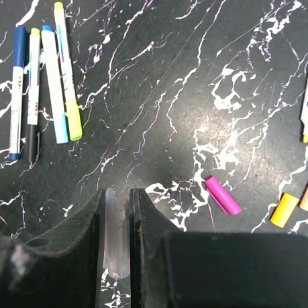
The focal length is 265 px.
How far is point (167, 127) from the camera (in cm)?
26.3
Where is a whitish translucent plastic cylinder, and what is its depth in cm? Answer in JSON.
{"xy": [114, 235], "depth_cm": 13.0}
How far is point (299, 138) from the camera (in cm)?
24.2
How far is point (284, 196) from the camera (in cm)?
24.4
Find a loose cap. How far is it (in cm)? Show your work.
Location: (286, 210)
Opposite edges: (275, 224), (292, 195)
Span in pixels = sqrt((292 - 275)**2 + (224 - 195)**2) = 34 px
Real span ~ 3.1 cm
Depth = focal length * real span / span in pixels = 265 * 3.1 / 34 = 24.2 cm
